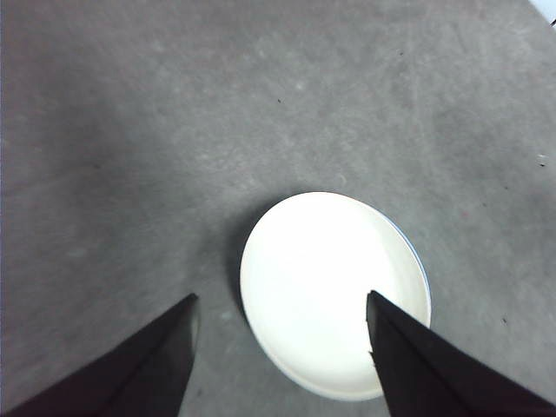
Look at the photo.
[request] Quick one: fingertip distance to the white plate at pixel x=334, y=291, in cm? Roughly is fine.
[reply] 30 cm
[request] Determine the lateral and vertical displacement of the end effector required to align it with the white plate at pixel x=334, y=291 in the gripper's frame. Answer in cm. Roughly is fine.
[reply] right by 5 cm, down by 15 cm
